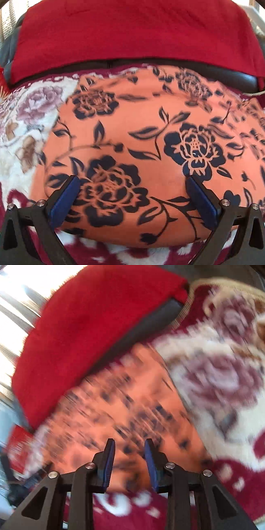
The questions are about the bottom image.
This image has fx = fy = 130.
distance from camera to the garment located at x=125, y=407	7.4 inches
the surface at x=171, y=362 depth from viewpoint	9.1 inches
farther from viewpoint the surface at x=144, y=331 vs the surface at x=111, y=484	the surface at x=144, y=331
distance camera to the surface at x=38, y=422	26.6 inches
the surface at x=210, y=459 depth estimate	4.1 inches
